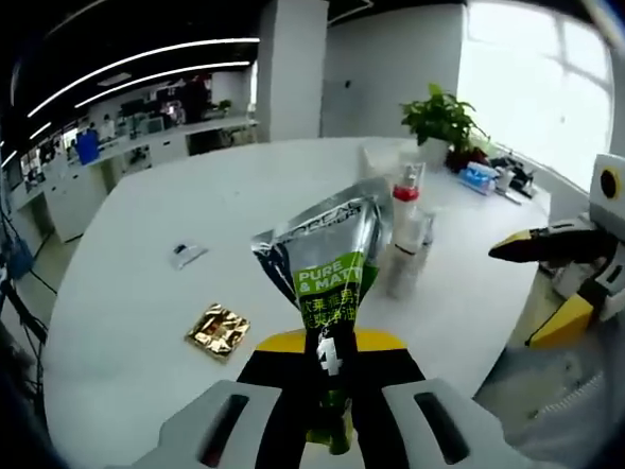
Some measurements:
The small gold packet at column 218, row 330 sits 22.7 cm from the camera.
Point column 162, row 271 sits 29.8 cm from the camera.
The white tube at column 420, row 254 sits 24.3 cm from the camera.
